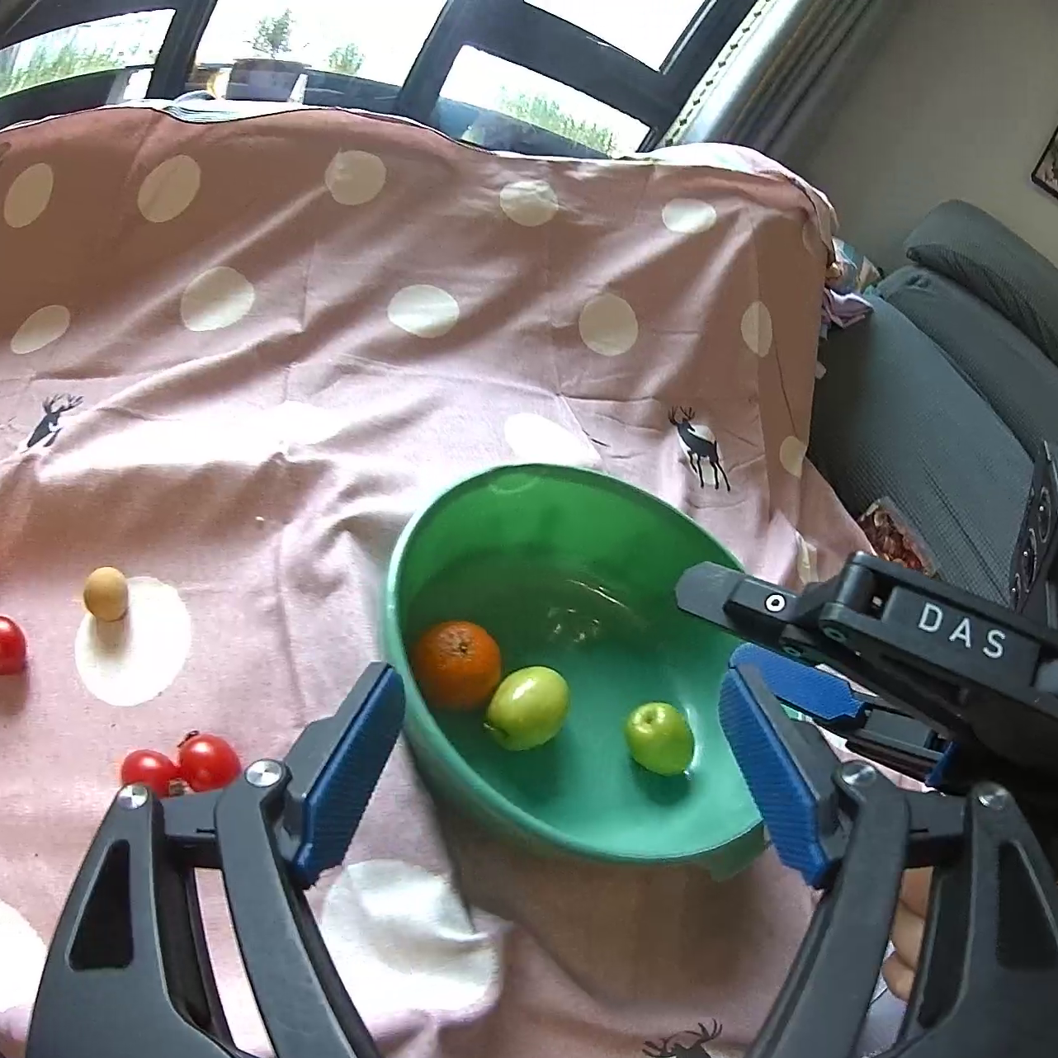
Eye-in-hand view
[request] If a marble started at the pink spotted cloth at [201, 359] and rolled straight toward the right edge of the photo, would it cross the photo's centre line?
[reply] yes
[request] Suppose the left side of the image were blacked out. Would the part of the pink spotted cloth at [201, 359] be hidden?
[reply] yes
